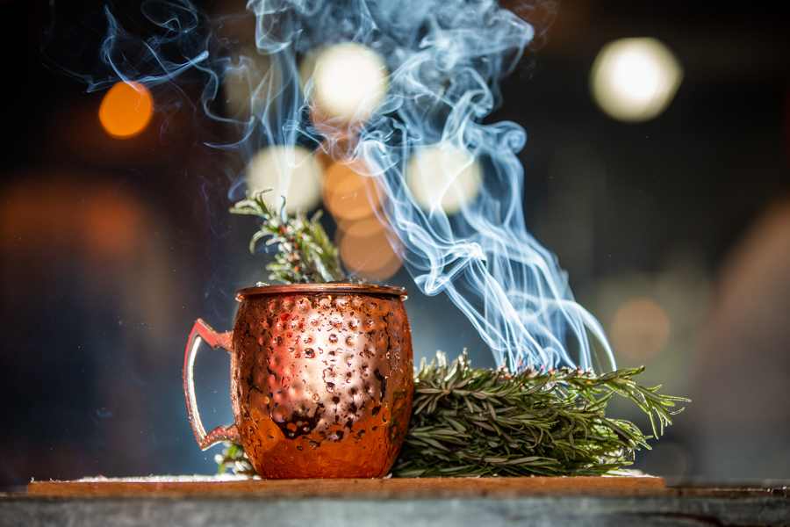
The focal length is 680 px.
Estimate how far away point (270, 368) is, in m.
0.36
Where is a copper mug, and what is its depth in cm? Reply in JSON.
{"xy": [313, 379], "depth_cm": 35.0}
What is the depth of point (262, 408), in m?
0.36
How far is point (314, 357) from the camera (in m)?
0.35
